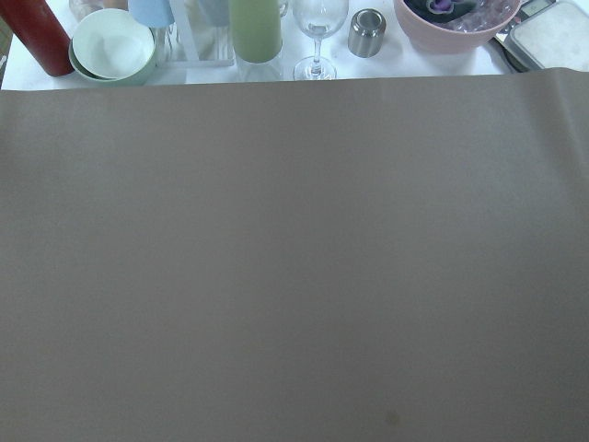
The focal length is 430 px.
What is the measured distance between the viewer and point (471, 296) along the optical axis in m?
0.485

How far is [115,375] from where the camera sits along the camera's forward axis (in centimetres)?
45.6

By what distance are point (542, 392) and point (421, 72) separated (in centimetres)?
50.4

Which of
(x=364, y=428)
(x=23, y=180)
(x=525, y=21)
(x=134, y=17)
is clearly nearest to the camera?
(x=364, y=428)

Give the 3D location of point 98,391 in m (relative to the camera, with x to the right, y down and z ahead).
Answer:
(-0.207, 0.177, 0.450)

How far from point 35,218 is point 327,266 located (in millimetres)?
354

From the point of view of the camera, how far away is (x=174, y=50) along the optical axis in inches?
27.43

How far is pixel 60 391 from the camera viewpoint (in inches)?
17.72

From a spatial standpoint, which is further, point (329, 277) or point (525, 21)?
point (525, 21)

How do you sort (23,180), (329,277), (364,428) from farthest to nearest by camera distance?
(23,180) > (329,277) > (364,428)

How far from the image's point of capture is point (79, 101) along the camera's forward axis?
566 mm

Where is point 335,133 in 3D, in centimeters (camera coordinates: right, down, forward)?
(5.2, -11.6, 55.2)

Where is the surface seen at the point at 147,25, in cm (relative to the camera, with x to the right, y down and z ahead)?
(-22.1, -29.7, 64.1)

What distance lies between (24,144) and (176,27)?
0.286 m

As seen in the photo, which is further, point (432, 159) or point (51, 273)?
point (432, 159)

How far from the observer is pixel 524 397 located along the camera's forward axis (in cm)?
44.9

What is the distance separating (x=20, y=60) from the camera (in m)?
0.691

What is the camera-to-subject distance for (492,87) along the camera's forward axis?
0.576 metres

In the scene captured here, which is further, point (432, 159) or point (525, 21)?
point (525, 21)

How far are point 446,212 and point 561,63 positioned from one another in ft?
1.221

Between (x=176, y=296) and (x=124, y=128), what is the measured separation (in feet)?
0.765

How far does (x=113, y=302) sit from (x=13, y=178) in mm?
213

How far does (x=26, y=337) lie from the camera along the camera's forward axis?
0.468 metres
